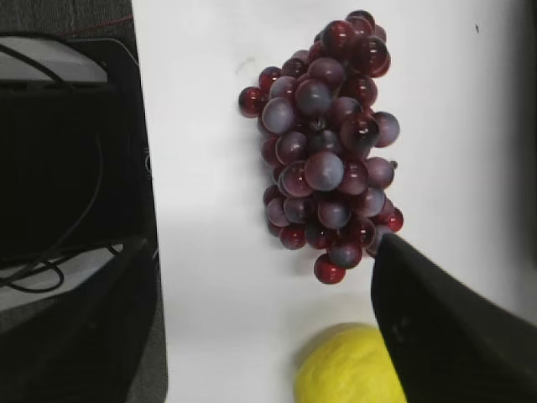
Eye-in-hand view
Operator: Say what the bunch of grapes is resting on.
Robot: The bunch of grapes is resting on a white surface.
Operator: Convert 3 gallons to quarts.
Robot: 3 gallons is 12 quarts.
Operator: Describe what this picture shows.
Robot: A bunch of dark red and purple grapes lies on a white surface near a partly visible yellow rounded object, with dark gripper fingers at the lower edges and a black object with cables on the left.
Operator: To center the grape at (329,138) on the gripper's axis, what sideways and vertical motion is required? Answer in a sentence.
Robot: Lining the jaws up with the grape at (329,138) requires a translation of 3.3 cm to the right and 1.0 cm up.
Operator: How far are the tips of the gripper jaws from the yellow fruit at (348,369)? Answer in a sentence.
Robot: The yellow fruit at (348,369) lies roughly 15.0 cm from the fingertips.
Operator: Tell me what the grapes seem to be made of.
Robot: They look like shiny plastic, as artificial grapes often are.
